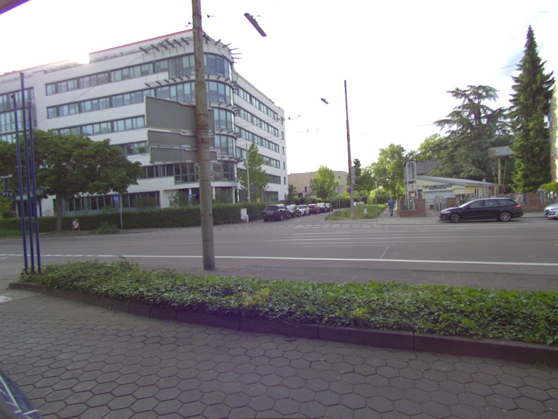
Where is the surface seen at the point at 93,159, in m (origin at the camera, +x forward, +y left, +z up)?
(31.07, 16.59, 4.37)

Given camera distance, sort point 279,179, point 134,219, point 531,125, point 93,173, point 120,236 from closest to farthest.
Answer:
point 120,236
point 93,173
point 134,219
point 531,125
point 279,179

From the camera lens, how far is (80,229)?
36.5 meters

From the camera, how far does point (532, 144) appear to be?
38.5 meters

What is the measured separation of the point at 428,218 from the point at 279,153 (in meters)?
46.3

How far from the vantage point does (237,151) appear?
52.5 metres

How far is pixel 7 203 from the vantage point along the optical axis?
43.3 metres

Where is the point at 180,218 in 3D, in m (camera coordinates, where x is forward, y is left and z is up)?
(32.28, 9.10, -0.80)

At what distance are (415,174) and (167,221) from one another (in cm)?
2255

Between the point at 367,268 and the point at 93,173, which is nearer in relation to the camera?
the point at 367,268

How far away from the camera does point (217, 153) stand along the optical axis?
9.87 meters

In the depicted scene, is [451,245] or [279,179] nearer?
[451,245]

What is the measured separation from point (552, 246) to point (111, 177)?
30712mm

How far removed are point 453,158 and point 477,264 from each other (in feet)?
253

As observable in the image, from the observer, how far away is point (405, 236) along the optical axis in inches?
610

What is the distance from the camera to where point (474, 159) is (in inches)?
2649

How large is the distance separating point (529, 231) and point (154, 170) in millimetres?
38660

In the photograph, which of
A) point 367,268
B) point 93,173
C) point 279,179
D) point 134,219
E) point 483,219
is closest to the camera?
point 367,268

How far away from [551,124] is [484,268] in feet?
127

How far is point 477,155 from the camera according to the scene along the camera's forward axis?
222 ft

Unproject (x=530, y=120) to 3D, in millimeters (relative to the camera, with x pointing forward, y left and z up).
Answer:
(37602, -27225, 9335)

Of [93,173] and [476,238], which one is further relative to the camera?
[93,173]

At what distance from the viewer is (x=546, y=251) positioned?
10016 millimetres
